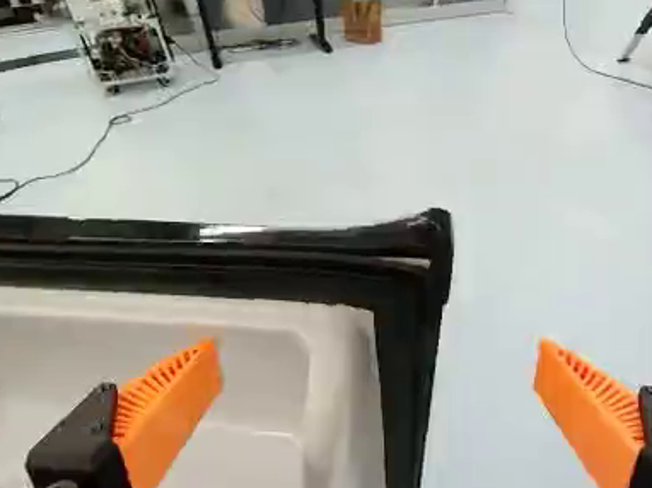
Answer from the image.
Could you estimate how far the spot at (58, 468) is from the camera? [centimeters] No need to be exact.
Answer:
11
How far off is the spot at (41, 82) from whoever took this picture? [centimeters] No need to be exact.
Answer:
326
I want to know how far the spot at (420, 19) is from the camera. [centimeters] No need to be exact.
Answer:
386
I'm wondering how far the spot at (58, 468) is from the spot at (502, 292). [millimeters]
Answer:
1236
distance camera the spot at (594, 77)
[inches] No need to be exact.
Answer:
98
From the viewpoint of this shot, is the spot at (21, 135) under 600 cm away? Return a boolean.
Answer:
true
